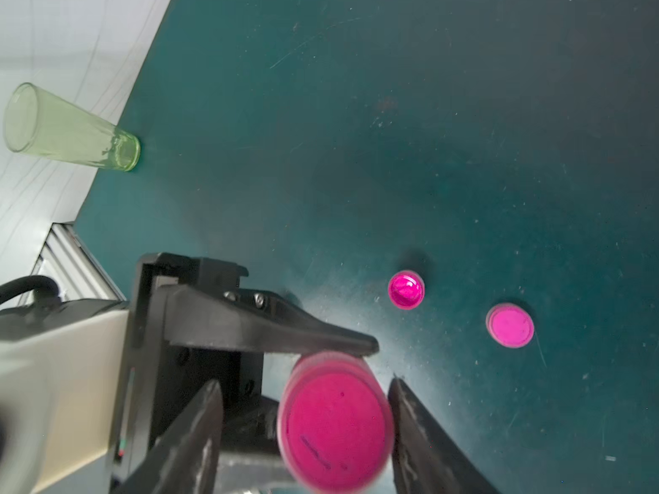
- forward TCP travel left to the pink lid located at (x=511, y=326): 12.9 cm
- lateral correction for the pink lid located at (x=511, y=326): right
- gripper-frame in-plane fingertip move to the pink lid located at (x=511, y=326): 18.5 cm to the right and 9.0 cm down
